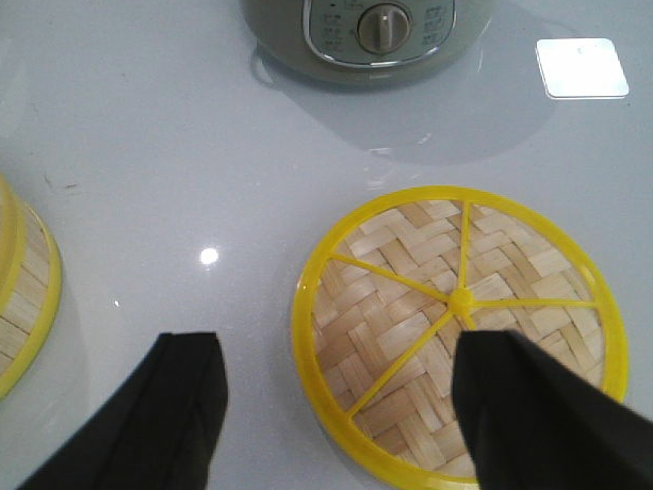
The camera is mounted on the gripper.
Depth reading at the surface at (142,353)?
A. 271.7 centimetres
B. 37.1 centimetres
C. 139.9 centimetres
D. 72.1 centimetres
B
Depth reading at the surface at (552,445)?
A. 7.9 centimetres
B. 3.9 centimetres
A
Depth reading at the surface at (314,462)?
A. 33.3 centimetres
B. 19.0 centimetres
A
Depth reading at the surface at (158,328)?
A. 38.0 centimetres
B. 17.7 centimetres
A
